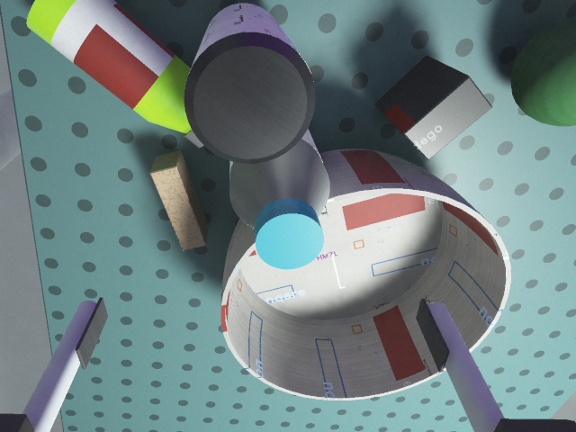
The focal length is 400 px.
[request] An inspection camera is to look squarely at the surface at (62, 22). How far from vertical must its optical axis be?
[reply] 2°
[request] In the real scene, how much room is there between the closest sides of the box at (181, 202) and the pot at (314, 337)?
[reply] 0.018 metres
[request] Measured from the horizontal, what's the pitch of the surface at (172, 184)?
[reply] 0°
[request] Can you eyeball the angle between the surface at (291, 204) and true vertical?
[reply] 0°
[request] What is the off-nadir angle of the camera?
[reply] 33°
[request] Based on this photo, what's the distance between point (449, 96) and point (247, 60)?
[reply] 0.144 metres
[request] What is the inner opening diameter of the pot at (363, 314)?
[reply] 0.200 metres
